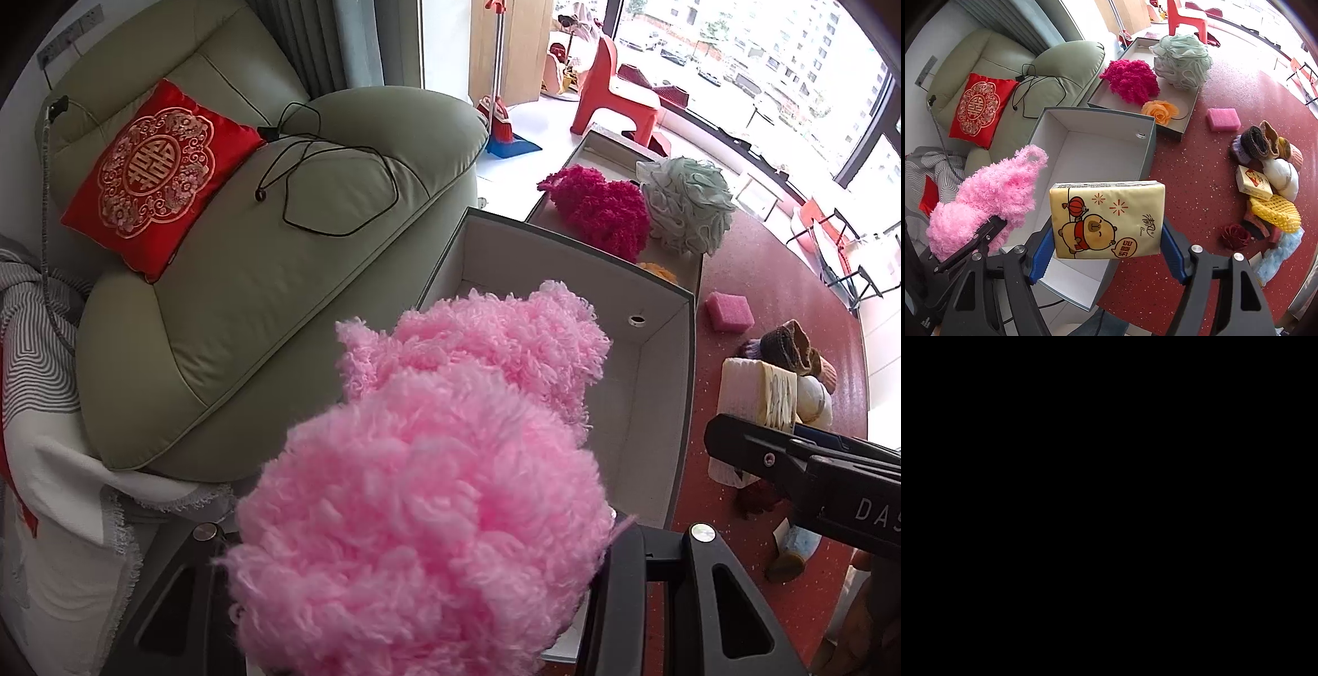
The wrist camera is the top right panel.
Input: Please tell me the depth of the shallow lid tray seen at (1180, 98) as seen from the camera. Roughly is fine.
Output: Its depth is about 28 cm.
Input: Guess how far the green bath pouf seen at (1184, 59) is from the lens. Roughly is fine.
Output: I'd estimate 19 cm.
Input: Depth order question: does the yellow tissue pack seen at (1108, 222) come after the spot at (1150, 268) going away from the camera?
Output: No.
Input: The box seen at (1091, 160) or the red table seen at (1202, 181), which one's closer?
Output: Should be the red table.
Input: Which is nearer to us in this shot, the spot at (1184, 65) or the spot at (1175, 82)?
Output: The spot at (1184, 65), I think.
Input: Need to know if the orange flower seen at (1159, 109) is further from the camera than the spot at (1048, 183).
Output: No.
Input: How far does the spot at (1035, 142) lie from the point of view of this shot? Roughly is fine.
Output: About 26 cm.
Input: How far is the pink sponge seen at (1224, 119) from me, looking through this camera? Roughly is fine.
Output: Looks like 23 cm.
